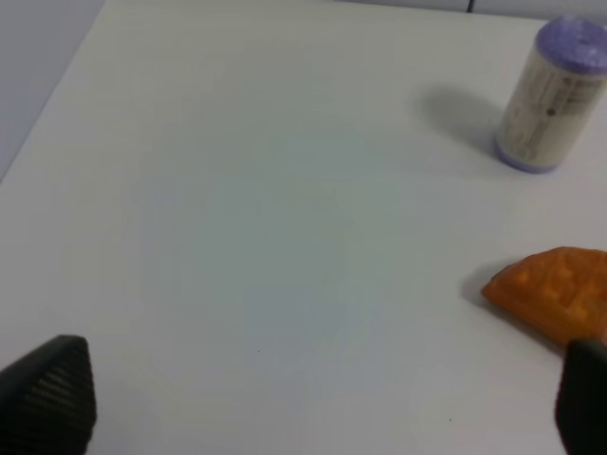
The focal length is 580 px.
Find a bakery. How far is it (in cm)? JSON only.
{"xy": [555, 289], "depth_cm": 41.3}
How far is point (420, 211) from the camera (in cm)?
48.3
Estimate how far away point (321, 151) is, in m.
0.53
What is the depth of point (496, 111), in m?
0.56
